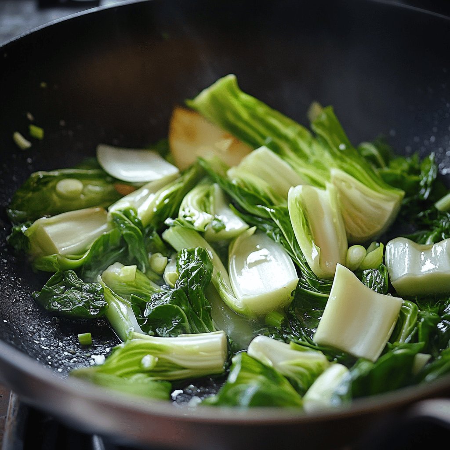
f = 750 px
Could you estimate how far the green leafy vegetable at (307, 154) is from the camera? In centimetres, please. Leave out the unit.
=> 44.7
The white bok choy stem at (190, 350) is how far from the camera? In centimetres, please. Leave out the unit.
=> 34.5
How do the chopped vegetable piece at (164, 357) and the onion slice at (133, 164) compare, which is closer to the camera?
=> chopped vegetable piece
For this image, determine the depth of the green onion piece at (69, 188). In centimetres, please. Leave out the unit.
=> 42.2
